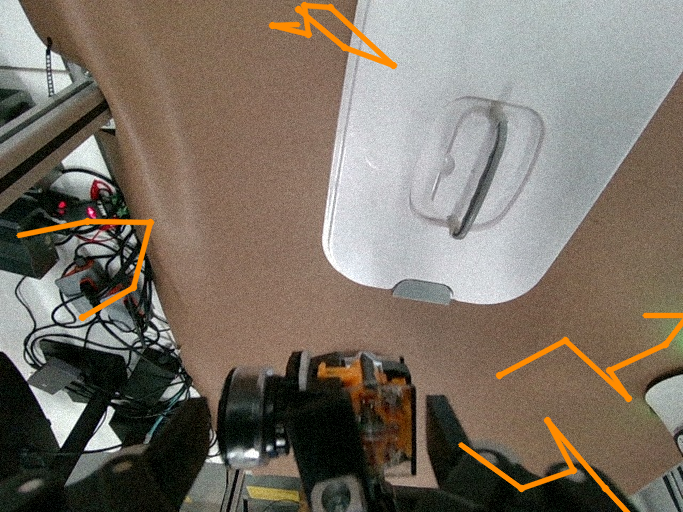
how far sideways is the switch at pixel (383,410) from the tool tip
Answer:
Right 25 millimetres.
